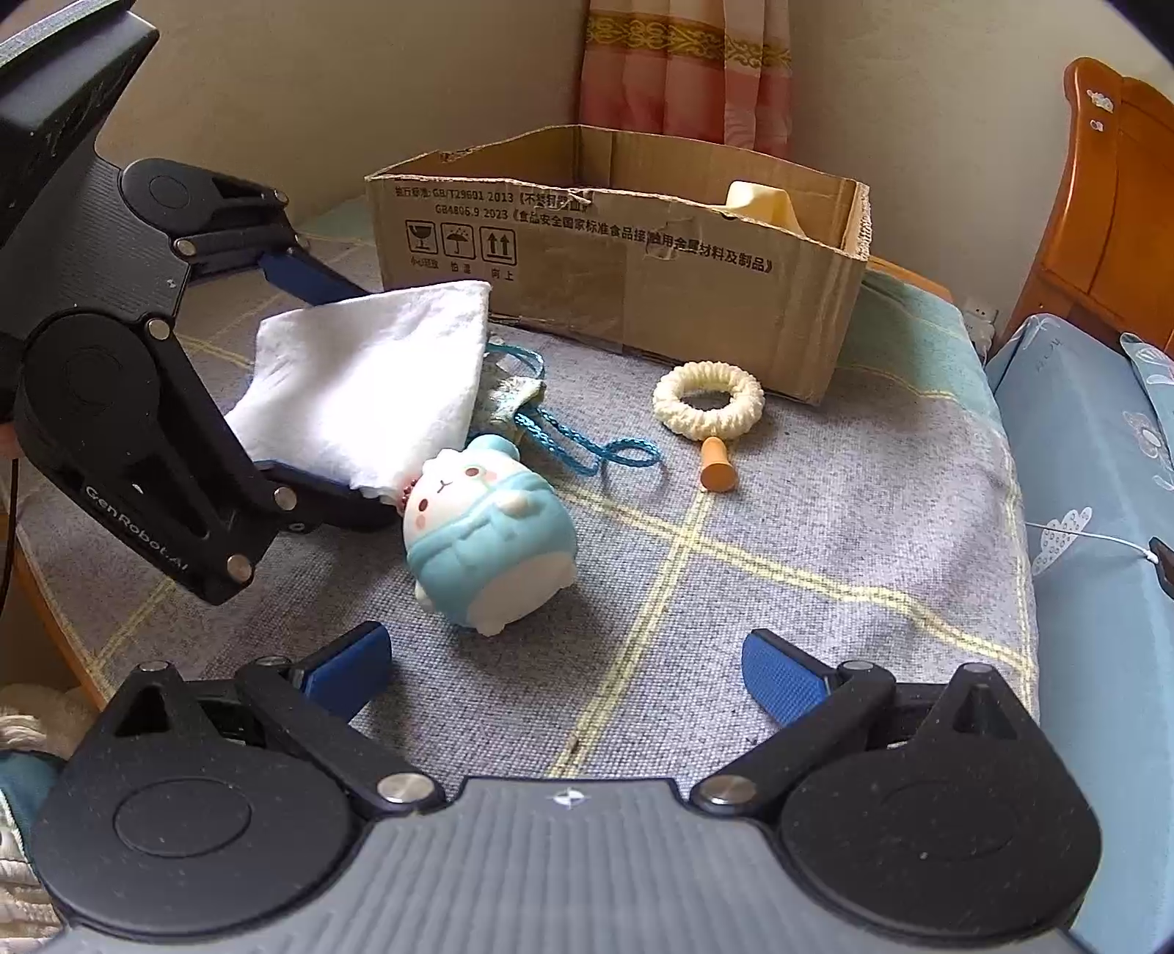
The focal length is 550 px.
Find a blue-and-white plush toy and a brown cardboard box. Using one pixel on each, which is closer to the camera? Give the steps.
Blue-and-white plush toy: at (491, 544), depth ≈ 13.3 cm
Brown cardboard box: at (596, 236), depth ≈ 21.9 cm
Comparison: 13.3 < 21.9
Answer: blue-and-white plush toy
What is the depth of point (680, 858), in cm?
4.5
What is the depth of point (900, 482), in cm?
20.6
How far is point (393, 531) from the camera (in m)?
0.182
